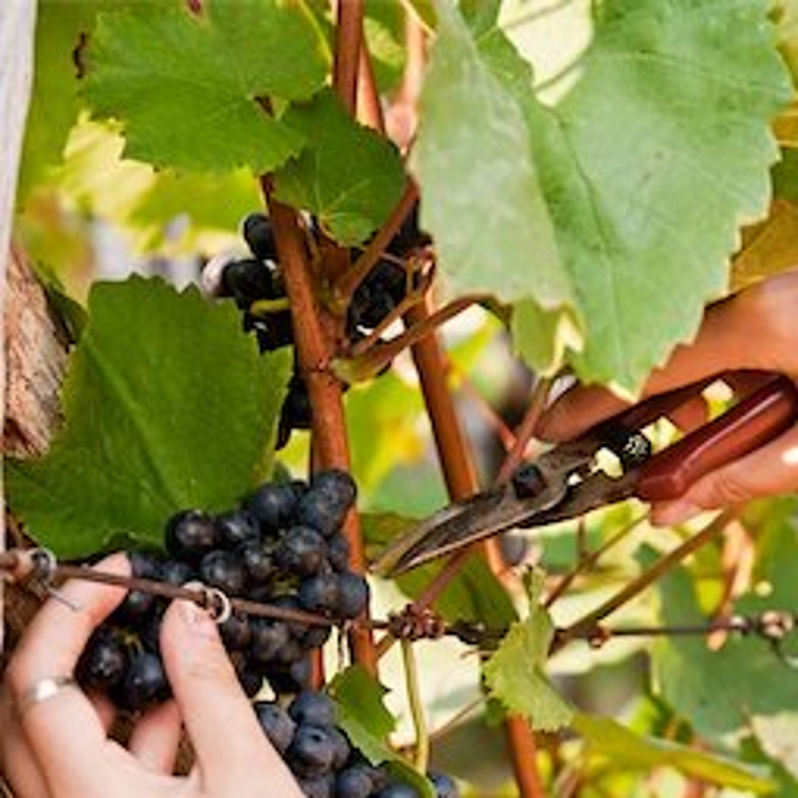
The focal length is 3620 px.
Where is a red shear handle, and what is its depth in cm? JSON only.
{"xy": [721, 442], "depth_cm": 137.9}
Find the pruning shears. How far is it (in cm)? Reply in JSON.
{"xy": [602, 470], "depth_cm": 139.1}
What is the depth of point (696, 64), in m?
1.220
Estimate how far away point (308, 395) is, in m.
1.395
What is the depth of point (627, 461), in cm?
139.8
